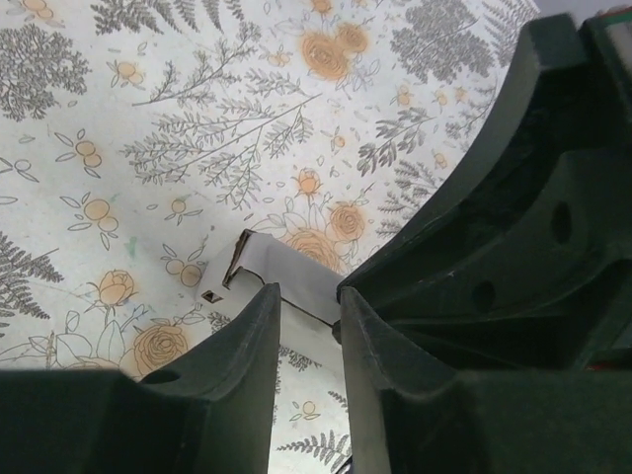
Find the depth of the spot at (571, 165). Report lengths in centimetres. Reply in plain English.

7.4 centimeters.

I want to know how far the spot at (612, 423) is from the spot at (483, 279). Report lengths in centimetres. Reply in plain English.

Around 7.8 centimeters.

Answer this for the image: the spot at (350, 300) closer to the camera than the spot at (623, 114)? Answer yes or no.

No

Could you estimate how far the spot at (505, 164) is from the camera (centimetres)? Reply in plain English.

11.3 centimeters from the camera.

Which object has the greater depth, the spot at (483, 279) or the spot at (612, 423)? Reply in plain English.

The spot at (483, 279) is more distant.

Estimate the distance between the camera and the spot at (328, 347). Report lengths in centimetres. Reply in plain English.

I'd say 19.1 centimeters.

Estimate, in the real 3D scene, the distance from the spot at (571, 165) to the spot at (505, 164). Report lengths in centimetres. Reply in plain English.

They're about 4.0 centimeters apart.

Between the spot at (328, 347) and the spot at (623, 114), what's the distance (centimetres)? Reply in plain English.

Looks like 14.3 centimeters.

